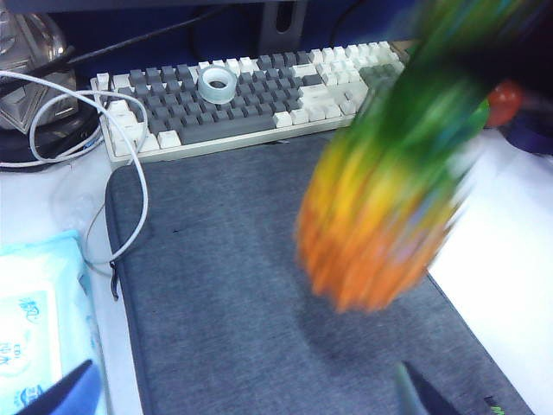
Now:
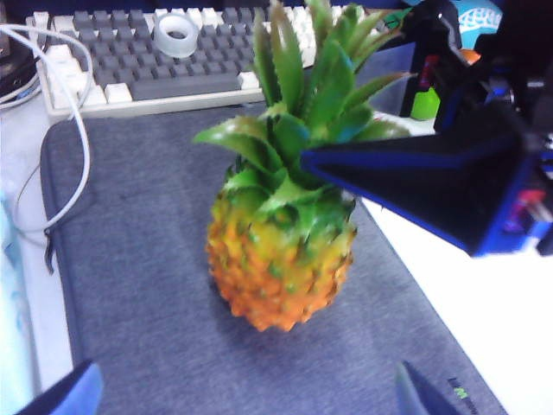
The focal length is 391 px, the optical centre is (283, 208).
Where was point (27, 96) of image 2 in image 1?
[91, 145]
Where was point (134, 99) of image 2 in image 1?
[182, 144]
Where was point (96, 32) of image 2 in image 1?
[148, 86]
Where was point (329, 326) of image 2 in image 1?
[365, 345]
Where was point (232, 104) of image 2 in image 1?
[268, 141]
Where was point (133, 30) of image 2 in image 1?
[180, 83]
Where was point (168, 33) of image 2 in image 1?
[209, 83]
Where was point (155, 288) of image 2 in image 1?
[205, 311]
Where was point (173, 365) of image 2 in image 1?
[222, 380]
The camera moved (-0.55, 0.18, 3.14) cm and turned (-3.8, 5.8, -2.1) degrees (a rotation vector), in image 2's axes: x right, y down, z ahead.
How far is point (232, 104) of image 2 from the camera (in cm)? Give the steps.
In image 1: (268, 141)
Lens distortion: small
Without the rotation = (268, 141) rotated by (3.8, -5.8, 2.1) degrees = (231, 112)
Disparity in y = 112 - 104 = 8 px, too small to triangulate
Estimated depth ≈ 44.3 cm
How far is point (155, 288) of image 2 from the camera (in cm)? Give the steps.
In image 1: (205, 311)
Lens distortion: small
Without the rotation = (205, 311) rotated by (3.8, -5.8, 2.1) degrees = (161, 282)
Disparity in x = 161 - 155 = 6 px, too small to triangulate
Estimated depth ≈ 29.3 cm
